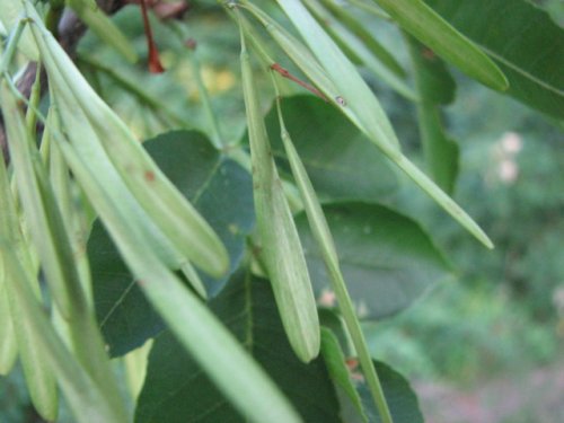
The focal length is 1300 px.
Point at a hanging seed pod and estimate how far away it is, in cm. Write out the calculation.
Location: (279, 234)
Edges: (243, 37), (308, 360)
Size in pixels = √((308 − 243)² + (360 − 37)²) = 329 px
Actual size ≈ 3.9 cm
Distance = focal length × actual size ÷ size in pixels = 1300 × 3.9 ÷ 329 = 15.4 cm
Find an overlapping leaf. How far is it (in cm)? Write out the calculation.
Location: (208, 199)
Edges: (104, 334), (223, 158)
Size in pixels = √((223 − 104)² + (334 − 158)²) = 212 px
Actual size ≈ 3.3 cm
Distance = focal length × actual size ÷ size in pixels = 1300 × 3.3 ÷ 212 = 20.2 cm
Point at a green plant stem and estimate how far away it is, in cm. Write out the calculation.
Location: (202, 90)
Edges: (177, 23), (222, 148)
Size in pixels = √((222 − 177)² + (148 − 23)²) = 133 px
Actual size ≈ 2.3 cm
Distance = focal length × actual size ÷ size in pixels = 1300 × 2.3 ÷ 133 = 22.5 cm
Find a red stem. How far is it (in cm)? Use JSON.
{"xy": [298, 80], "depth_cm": 16.6}
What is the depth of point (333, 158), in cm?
22.8
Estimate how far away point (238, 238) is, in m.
0.198
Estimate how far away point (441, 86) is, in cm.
23.7
